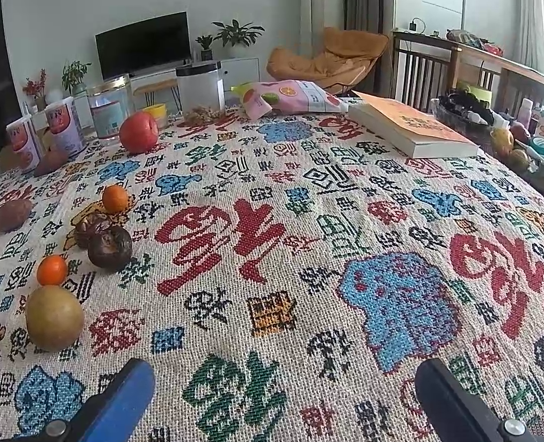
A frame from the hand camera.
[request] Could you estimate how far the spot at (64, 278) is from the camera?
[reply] About 23.7 cm.
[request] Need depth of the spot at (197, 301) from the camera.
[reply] About 21.7 cm.
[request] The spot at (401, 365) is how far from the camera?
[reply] About 16.4 cm.
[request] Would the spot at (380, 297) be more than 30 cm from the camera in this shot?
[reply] No.
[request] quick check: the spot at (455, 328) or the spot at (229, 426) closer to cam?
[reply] The spot at (229, 426).
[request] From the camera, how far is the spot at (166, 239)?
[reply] About 27.9 cm.
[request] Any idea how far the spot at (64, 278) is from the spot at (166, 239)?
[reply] About 10.8 cm.
